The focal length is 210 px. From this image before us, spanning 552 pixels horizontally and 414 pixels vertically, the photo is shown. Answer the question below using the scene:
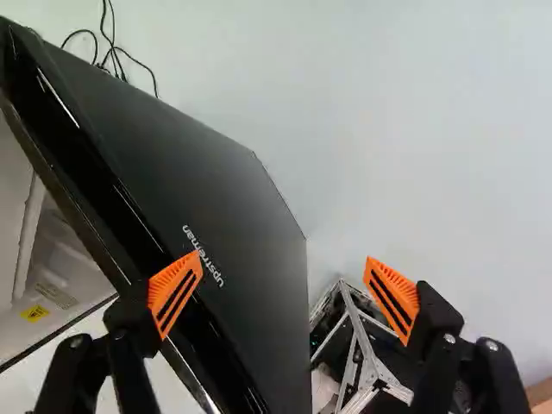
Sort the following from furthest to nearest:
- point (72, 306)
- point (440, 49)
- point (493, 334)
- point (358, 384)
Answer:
point (493, 334) > point (440, 49) > point (358, 384) > point (72, 306)

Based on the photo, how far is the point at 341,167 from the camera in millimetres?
889

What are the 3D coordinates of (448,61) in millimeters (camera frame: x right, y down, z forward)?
(653, -610, 788)

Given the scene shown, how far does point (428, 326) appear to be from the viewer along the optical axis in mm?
109

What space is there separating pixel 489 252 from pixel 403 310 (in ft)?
3.685

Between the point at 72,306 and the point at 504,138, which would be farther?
the point at 504,138

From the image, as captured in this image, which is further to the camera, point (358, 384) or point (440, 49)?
point (440, 49)

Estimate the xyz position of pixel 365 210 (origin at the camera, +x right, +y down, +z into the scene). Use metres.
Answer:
(0.360, -0.027, 0.905)

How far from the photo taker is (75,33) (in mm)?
934

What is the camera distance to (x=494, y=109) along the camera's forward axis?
79.5 cm

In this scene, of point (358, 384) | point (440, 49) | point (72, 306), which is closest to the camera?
point (72, 306)

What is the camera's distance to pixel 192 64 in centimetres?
89.8

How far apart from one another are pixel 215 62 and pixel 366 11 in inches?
25.48

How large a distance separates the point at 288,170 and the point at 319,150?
0.516 ft

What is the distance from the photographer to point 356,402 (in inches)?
16.82

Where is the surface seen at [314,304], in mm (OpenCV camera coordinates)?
(149, 428, 994)

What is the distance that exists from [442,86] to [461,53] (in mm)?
143

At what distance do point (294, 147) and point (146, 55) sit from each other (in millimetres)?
795

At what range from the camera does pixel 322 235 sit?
3.086ft

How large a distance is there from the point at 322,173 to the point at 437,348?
2.772 feet

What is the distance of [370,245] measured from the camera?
0.926m

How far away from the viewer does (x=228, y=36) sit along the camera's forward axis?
33.80 inches

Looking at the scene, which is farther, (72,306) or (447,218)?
(447,218)
